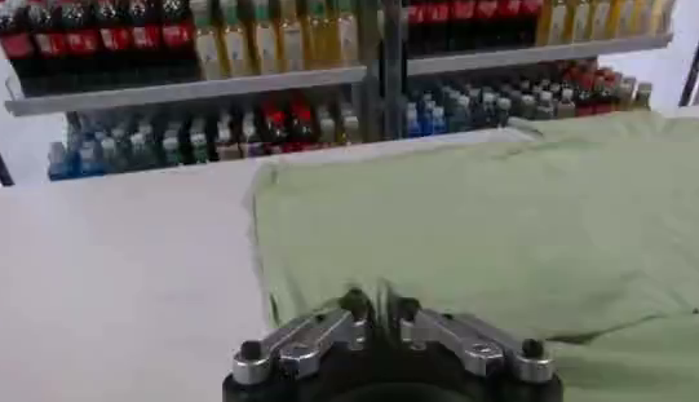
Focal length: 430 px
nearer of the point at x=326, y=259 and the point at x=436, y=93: point at x=326, y=259
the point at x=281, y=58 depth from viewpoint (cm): 112
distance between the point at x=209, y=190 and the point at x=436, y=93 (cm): 111
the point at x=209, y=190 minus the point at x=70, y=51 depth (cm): -58
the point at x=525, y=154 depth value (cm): 45
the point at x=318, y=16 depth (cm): 110
